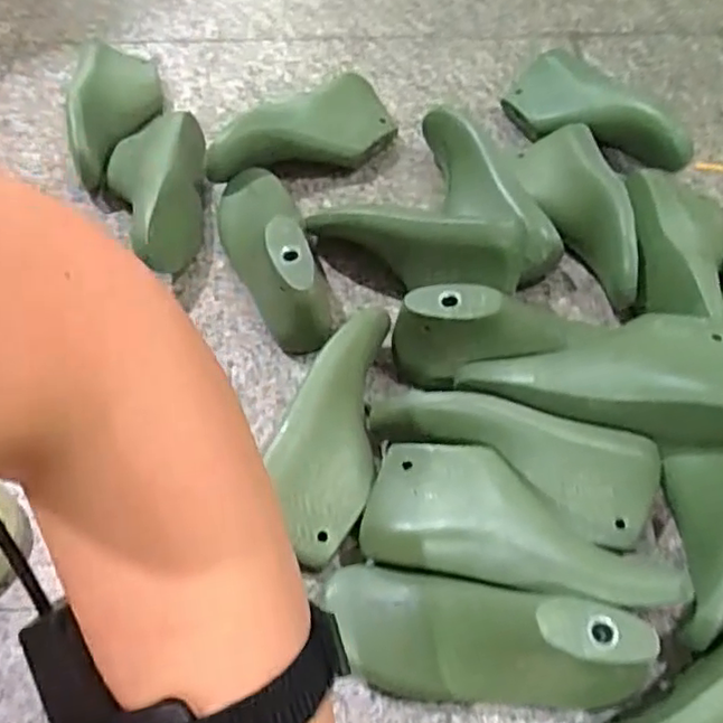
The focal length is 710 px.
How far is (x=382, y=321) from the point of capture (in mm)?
516

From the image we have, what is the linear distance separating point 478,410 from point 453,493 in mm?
58

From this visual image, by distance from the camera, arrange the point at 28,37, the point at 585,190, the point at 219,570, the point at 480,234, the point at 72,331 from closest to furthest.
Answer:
1. the point at 72,331
2. the point at 219,570
3. the point at 480,234
4. the point at 585,190
5. the point at 28,37

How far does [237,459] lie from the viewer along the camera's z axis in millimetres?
195

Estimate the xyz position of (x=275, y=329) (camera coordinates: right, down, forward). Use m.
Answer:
(-0.065, -0.024, 0.541)

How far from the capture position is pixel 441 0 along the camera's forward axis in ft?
2.744

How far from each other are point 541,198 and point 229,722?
509mm

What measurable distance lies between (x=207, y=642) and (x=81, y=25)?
0.789 m

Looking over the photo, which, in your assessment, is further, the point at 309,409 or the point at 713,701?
the point at 309,409

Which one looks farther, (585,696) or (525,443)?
(525,443)

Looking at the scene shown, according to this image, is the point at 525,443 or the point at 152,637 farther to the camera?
the point at 525,443

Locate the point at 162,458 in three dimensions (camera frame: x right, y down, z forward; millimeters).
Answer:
(-50, 24, 180)

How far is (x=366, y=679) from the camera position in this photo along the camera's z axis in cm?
42.1

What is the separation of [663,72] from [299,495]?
0.621 metres

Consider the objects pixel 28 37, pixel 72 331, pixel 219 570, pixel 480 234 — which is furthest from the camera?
pixel 28 37

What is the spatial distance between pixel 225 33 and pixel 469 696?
69.9 cm

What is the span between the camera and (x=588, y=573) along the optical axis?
404 millimetres

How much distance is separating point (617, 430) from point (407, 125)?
0.383m

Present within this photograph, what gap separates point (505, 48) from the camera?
781mm

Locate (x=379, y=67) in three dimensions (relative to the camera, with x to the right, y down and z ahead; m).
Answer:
(0.020, -0.315, 0.762)

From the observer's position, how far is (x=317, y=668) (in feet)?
0.723

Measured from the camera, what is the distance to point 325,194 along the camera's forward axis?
653 millimetres

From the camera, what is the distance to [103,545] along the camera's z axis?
0.185 m
